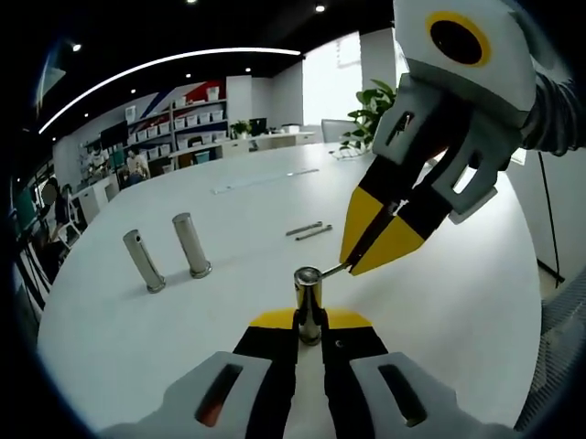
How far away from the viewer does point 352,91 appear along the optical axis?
2.735m

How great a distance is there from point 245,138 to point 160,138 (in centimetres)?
284.3

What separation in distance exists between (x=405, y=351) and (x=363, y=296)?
61mm

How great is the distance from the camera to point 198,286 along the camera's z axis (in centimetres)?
16.2

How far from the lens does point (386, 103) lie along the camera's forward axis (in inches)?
25.17

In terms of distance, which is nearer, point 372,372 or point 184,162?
point 372,372

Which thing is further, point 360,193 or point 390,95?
point 390,95

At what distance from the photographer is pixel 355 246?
0.359 feet

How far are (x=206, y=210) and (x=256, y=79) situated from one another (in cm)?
597.3

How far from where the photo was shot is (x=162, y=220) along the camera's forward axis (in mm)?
295

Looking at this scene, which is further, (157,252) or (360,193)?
(157,252)

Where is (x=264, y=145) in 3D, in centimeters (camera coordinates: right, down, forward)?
(-95.0, -182.0, 418.4)

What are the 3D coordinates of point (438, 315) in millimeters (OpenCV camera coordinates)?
(112, 76, 122)

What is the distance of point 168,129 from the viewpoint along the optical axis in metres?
3.484

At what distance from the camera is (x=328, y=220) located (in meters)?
0.273

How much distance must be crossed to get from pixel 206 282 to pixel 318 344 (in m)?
0.122

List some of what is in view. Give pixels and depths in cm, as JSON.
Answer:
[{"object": "pin", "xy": [309, 298], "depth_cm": 9.5}]

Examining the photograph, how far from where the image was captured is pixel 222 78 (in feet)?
12.812
